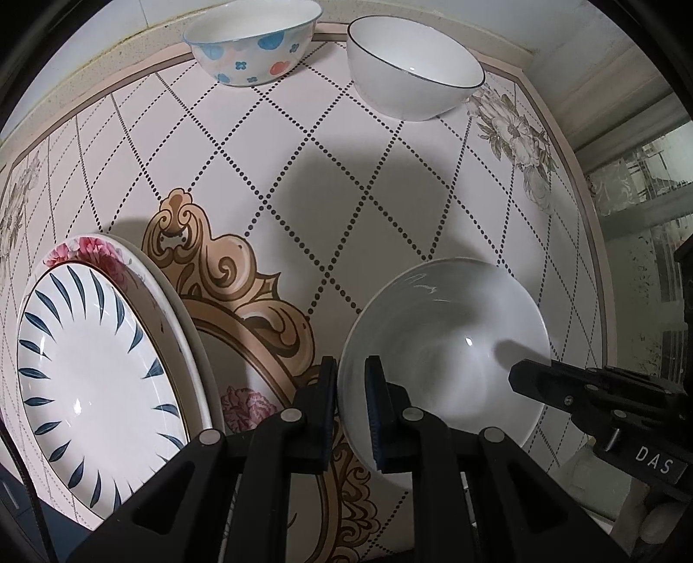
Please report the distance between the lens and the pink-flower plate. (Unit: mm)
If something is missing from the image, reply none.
approx. 107 mm
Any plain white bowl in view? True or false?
true
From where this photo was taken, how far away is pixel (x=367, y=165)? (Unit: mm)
approx. 179 mm
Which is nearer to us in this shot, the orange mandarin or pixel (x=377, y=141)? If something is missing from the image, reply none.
none
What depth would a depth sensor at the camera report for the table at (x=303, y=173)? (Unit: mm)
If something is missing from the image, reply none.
approx. 170 mm
